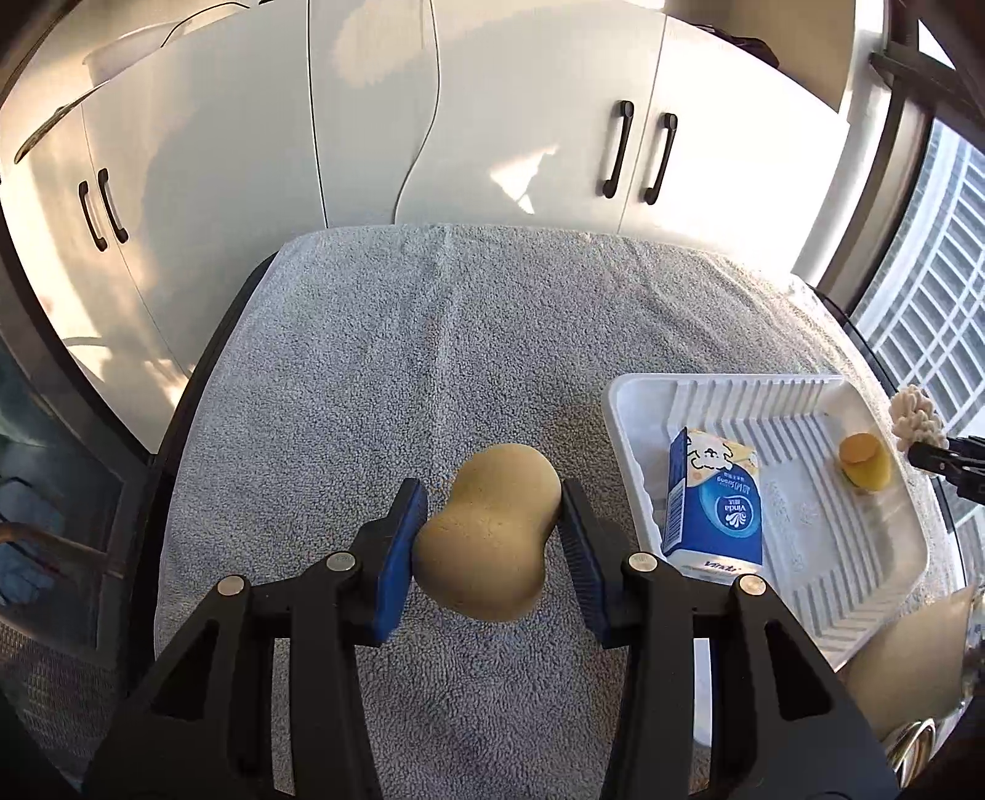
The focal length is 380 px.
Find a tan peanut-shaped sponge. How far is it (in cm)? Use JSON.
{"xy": [490, 533], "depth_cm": 8.9}
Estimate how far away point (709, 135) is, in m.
0.341
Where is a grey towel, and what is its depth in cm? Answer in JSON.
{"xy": [431, 345], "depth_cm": 24.2}
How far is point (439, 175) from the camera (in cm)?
38.4
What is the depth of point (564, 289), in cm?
29.9
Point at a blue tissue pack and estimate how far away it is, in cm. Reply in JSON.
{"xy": [715, 511], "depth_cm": 15.0}
